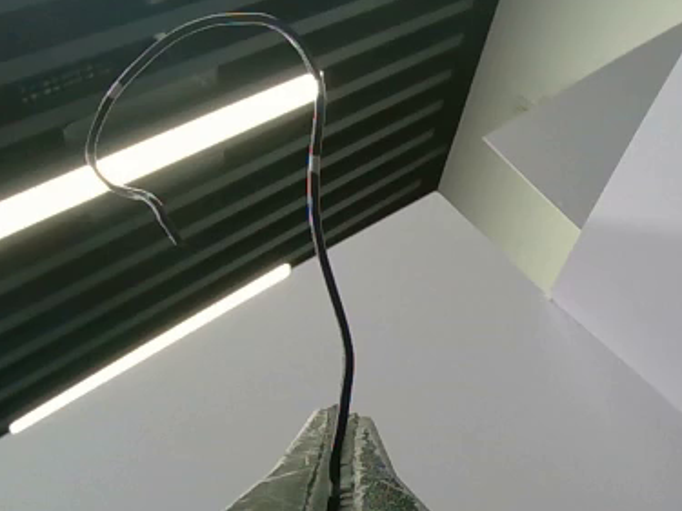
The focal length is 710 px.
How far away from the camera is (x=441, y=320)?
113.0 cm

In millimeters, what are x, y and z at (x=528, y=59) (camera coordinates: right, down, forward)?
(783, -815, 2984)

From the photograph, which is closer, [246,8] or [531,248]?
[246,8]

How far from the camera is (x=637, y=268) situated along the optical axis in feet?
3.374

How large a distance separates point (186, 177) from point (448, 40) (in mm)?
1284

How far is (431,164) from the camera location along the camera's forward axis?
11.816 feet

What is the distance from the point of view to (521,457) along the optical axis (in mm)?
978

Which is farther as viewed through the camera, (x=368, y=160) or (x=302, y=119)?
(x=368, y=160)

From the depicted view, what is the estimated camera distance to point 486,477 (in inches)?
37.47

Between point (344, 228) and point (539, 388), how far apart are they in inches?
93.83

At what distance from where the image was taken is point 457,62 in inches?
122.92

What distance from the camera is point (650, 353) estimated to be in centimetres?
107.5

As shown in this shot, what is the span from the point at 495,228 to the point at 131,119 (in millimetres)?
2064

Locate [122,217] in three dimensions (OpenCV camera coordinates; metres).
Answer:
(-0.665, -0.113, 2.225)

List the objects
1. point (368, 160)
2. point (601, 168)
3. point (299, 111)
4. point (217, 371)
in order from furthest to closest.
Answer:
point (368, 160), point (299, 111), point (601, 168), point (217, 371)

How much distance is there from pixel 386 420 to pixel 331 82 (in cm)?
180.8

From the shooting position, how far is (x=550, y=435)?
1009 mm

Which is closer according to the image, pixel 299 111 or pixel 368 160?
pixel 299 111

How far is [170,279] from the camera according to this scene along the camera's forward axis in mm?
2625

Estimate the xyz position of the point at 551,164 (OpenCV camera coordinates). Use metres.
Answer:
(0.392, -0.167, 1.311)

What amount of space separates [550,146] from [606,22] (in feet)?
5.092

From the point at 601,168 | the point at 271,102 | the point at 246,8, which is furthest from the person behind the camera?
the point at 271,102

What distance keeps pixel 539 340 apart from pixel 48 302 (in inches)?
64.65
